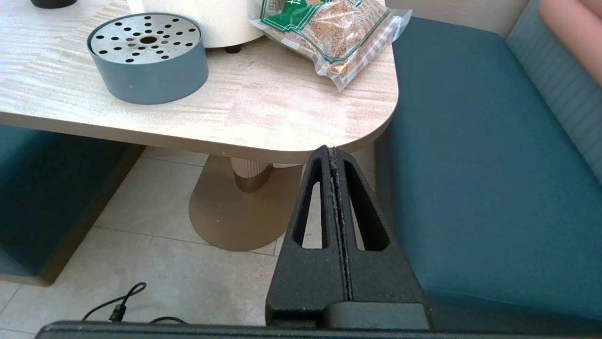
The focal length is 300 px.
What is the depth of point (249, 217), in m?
1.02
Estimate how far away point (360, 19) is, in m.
0.37
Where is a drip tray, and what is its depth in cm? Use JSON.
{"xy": [148, 56], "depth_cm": 31.3}
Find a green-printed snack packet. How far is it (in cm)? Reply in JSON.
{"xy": [328, 28], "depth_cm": 36.2}
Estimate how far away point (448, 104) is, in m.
0.87
